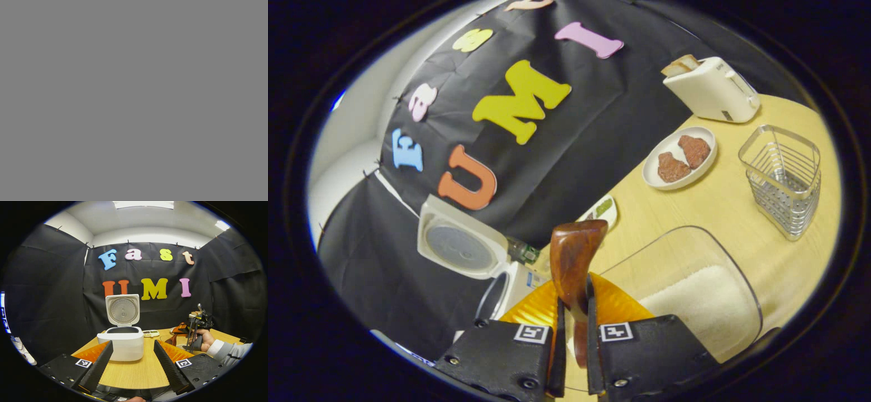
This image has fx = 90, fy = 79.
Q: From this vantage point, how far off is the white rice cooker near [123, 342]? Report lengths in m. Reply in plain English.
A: Roughly 0.323 m.
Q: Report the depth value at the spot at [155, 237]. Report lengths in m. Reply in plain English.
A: Somewhere near 1.024 m.
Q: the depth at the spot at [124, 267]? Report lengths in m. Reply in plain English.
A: 0.995 m.
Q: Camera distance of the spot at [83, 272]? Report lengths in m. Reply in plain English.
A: Somewhere near 0.981 m.
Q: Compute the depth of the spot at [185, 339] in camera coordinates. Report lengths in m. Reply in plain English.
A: Close to 0.520 m.
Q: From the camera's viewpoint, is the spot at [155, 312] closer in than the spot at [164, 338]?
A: nope
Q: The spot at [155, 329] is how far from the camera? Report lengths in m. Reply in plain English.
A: It's roughly 1.022 m from the lens.
